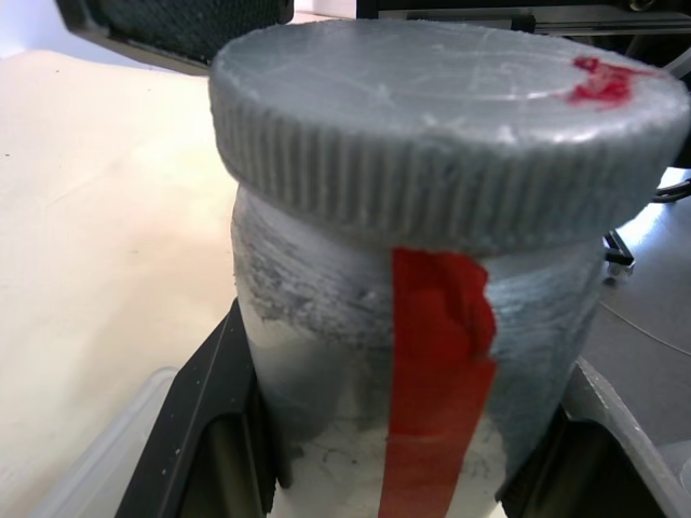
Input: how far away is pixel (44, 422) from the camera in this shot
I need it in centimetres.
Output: Maybe 18.8 centimetres.
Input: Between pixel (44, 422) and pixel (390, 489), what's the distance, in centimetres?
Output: 19.4 centimetres or so.
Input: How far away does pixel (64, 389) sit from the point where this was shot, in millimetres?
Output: It's roughly 202 millimetres from the lens.
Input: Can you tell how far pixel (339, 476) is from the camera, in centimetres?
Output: Estimated at 6.0 centimetres.
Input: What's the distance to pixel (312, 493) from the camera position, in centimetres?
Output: Somewhere near 6.5 centimetres.
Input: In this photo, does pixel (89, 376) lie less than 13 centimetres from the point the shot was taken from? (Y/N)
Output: N
